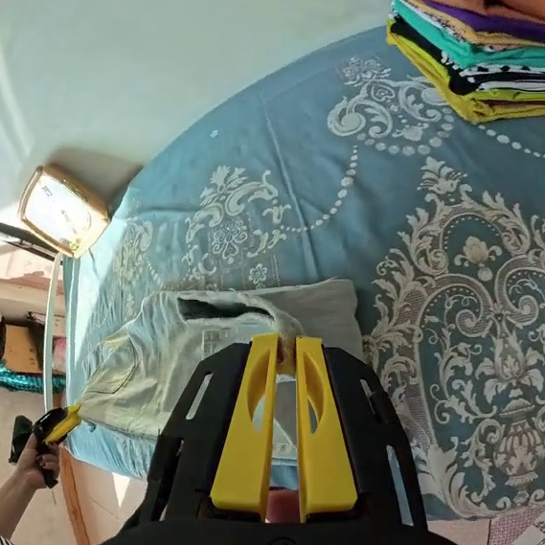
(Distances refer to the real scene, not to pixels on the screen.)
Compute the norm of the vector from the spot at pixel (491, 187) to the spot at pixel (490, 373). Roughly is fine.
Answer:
32 cm
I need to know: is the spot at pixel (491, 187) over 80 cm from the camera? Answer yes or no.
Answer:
no
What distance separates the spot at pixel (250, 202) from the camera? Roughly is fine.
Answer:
68 cm
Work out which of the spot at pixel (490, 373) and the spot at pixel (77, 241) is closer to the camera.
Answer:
the spot at pixel (490, 373)
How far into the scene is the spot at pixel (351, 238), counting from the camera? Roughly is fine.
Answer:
50 cm
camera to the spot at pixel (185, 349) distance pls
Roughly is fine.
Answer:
63 cm
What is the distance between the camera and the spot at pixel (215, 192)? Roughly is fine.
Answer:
77 cm
